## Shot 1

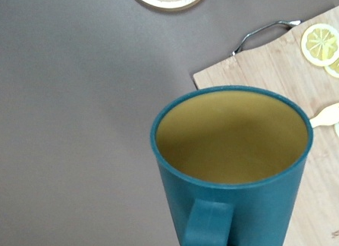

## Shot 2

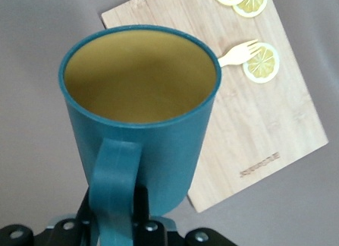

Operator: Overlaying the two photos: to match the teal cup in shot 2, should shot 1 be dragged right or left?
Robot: left
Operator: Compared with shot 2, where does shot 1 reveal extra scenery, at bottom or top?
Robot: top
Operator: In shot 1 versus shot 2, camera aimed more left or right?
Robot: left
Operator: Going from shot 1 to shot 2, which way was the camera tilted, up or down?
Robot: down
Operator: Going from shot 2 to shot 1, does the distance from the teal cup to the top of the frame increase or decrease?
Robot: increase
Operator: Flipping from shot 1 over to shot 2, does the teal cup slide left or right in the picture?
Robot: left
